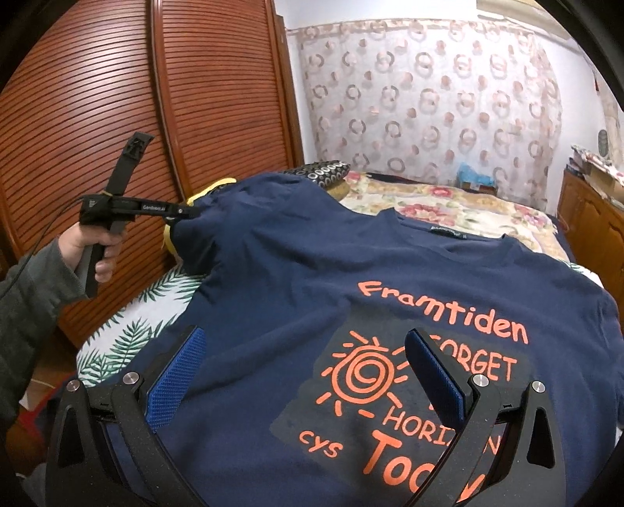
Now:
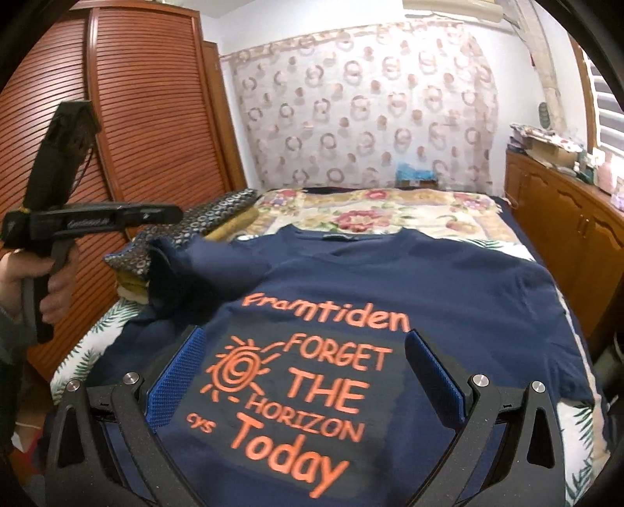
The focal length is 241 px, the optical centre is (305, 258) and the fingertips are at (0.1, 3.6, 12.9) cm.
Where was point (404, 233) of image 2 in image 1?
[509, 241]
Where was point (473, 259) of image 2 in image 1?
[568, 280]
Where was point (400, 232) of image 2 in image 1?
[504, 239]
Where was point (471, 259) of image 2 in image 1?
[567, 280]
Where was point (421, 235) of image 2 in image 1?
[523, 246]
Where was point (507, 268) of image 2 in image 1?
[593, 295]
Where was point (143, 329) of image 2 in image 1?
[211, 302]
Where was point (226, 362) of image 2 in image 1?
[349, 364]
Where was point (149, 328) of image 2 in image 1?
[217, 301]
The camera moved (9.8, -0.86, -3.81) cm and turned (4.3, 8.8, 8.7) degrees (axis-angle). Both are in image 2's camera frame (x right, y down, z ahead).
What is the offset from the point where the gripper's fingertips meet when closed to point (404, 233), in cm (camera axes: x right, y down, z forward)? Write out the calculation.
Same point in image 1: (509, 241)
Lens distortion: too large to triangulate
Depth: about 33.3 cm
Right of the camera: about 14.7 cm
Down from the camera: about -3.7 cm
From the fingertips = (right, down, depth) - fingertips = (14.7, -3.7, 33.3) - (0.1, 3.6, 12.9) = (14.6, -7.3, 20.4) cm
Between the fingers? no
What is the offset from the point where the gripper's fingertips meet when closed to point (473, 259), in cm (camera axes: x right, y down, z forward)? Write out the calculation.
Same point in image 1: (568, 280)
Lens distortion: too large to triangulate
Depth: about 25.4 cm
Right of the camera: about 21.6 cm
Down from the camera: about 0.0 cm
From the fingertips = (right, down, depth) - fingertips = (21.6, 0.0, 25.4) - (0.1, 3.6, 12.9) = (21.5, -3.6, 12.5) cm
Between the fingers? no
